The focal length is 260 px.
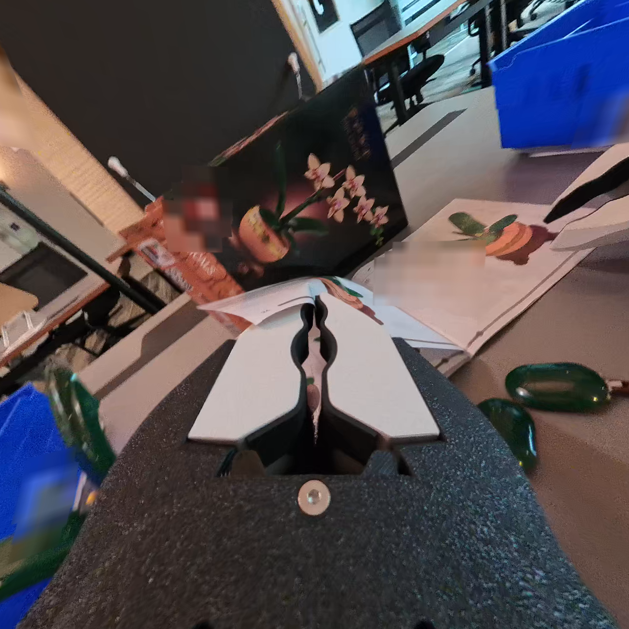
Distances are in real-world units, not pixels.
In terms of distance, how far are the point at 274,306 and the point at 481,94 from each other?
2.574ft

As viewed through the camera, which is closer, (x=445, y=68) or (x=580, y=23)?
(x=580, y=23)

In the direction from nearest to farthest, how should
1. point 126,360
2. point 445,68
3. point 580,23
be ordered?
point 580,23, point 126,360, point 445,68

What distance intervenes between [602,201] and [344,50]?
5585 millimetres

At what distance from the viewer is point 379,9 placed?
237.1cm

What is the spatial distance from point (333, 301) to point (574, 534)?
16.3 centimetres

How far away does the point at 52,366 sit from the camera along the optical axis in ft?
0.500

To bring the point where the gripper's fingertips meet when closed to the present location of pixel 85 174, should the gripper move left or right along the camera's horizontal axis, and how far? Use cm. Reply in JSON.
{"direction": "left", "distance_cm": 26.1}

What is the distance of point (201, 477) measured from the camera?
5.6 cm

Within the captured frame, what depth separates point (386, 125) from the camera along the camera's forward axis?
3.280m

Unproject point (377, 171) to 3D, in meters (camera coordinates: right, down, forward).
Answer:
(0.076, -0.172, 0.316)

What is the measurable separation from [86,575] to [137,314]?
324.4 cm

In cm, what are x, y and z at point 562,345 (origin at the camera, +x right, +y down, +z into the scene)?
(17.4, 2.1, 18.5)

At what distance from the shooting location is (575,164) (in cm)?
29.9

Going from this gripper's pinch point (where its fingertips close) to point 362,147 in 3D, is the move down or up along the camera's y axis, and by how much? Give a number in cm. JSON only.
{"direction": "up", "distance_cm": 17.7}

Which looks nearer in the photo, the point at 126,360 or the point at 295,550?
the point at 295,550

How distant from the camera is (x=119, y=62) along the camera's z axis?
0.288m

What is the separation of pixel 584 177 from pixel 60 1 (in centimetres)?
50.5

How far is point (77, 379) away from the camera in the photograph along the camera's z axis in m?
0.153

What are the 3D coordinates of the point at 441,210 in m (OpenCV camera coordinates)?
(0.174, -0.142, 0.361)

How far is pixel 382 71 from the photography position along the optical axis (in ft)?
7.575

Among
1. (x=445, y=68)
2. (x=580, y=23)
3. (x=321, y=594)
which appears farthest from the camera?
(x=445, y=68)

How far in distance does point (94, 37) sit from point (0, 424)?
1.576 ft

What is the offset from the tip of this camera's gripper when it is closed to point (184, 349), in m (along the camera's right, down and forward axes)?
(-0.217, 0.067, 0.295)

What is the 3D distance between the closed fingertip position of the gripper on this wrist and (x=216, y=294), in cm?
18.7

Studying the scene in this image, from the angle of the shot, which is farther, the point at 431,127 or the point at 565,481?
the point at 431,127

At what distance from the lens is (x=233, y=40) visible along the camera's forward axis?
0.316 metres
